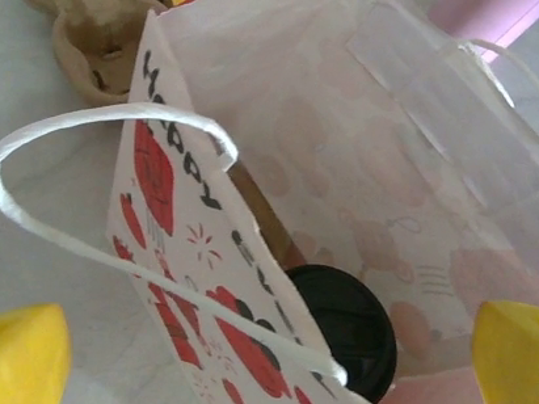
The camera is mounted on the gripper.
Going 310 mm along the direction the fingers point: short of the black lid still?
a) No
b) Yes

a

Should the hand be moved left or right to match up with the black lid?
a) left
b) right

b

